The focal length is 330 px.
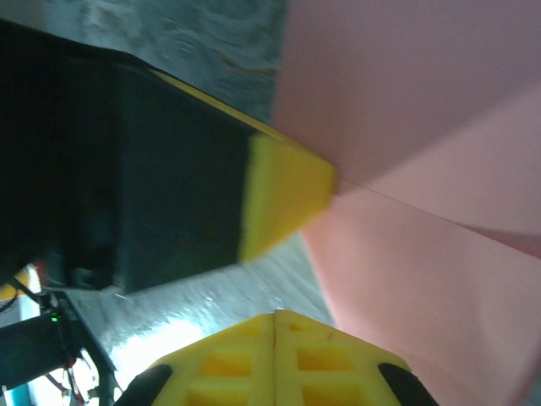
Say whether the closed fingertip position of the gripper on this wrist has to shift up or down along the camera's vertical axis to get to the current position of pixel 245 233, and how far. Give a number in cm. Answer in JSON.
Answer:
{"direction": "up", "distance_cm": 2.7}

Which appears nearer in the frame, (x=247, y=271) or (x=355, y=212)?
(x=355, y=212)

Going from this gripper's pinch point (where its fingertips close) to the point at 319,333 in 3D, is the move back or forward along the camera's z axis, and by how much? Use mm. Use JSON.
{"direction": "back", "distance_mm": 17}

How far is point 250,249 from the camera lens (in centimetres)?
8.8

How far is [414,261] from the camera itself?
9.6 centimetres

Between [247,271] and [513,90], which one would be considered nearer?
[513,90]

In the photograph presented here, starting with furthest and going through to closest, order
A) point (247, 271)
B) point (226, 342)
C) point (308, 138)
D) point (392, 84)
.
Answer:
point (247, 271), point (308, 138), point (392, 84), point (226, 342)

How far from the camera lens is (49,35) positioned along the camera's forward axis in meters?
0.074

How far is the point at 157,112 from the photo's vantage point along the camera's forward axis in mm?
74

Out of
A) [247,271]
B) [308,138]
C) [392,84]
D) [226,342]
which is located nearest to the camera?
[226,342]

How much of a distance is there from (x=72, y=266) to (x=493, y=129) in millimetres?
114

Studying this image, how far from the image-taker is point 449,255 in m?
0.089

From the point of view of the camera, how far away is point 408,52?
0.293ft

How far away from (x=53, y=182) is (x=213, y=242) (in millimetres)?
42

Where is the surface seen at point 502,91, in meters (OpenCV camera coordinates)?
(0.054, -0.026, 0.076)

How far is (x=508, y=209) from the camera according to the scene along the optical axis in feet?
0.257

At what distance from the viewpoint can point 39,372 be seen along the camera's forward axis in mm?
335

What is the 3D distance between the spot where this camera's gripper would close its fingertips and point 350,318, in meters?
0.034

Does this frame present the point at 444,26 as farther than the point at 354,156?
No

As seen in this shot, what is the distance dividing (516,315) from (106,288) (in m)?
0.107

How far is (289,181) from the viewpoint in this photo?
0.090 meters

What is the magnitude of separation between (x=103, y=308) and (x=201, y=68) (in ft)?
0.800

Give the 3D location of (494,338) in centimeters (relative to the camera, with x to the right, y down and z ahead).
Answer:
(5.7, 3.5, 8.4)

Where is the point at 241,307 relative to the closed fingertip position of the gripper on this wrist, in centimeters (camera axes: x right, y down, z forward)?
(-1.5, 1.4, 6.2)

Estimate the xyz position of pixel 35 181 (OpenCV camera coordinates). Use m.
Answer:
(-0.055, -0.005, 0.076)

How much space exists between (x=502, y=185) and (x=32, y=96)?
4.27 inches
